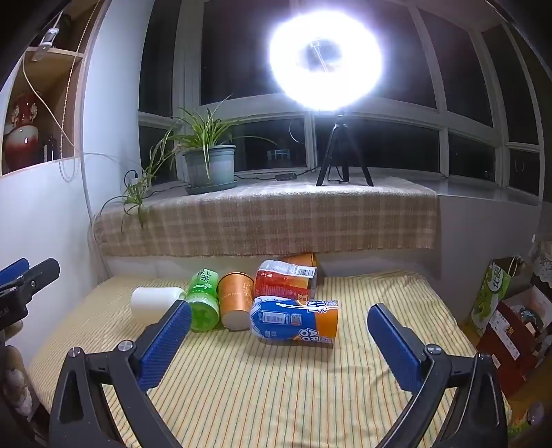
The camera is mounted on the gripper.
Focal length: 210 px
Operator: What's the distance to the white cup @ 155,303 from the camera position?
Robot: 28.4 cm
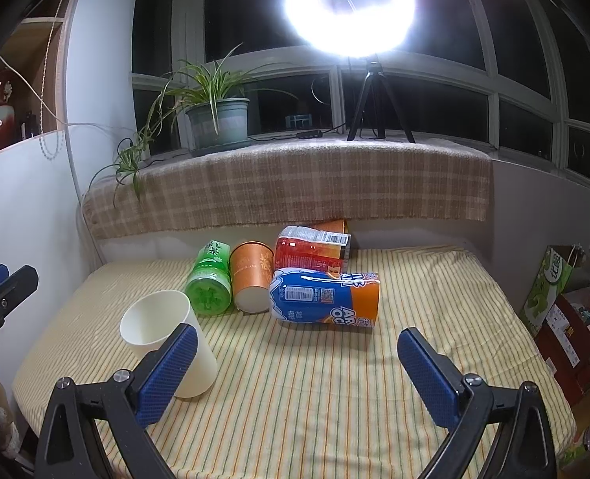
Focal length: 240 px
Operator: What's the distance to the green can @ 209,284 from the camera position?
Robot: 28.2 cm
